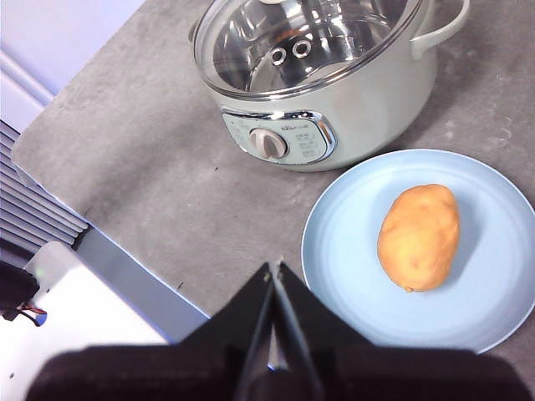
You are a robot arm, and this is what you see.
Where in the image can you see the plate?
(x=351, y=251)
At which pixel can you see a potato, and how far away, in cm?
(x=418, y=236), 30 cm
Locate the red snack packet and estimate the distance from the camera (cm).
I can't tell, because I don't see any red snack packet.
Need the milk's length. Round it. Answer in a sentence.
I can't see the milk here.
